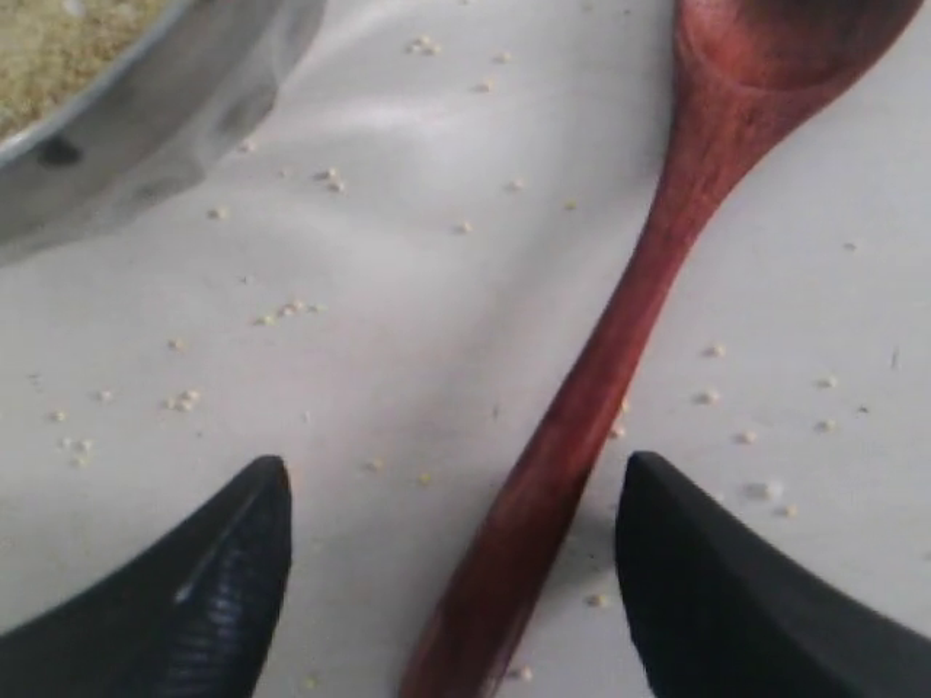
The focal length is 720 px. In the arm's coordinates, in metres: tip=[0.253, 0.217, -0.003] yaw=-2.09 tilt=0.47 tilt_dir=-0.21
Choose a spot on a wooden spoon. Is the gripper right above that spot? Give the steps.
Wooden spoon: at (761, 64)
Where the gripper would land: (465, 500)
Gap right in the image ≈ 0.051 m
Gap up in the image ≈ 0.078 m
Image right, in the arm's axes = (cos(yaw), sin(yaw)) = (cos(-2.09), sin(-2.09)) = (-0.496, -0.868)
Image up, in the arm's axes = (-sin(yaw), cos(yaw)) = (0.868, -0.496)
Move = gap right * image right + gap up * image up = 0.051 * (-0.496, -0.868) + 0.078 * (0.868, -0.496) = (0.042, -0.083) m
Target = tip + move = (0.253, 0.217) + (0.042, -0.083) = (0.295, 0.134) m
Distance to move = sqrt(0.042^2 + (-0.083)^2) = 0.093 m
Lined up (within 0.02 m)? 0.093 >= 0.02, so no
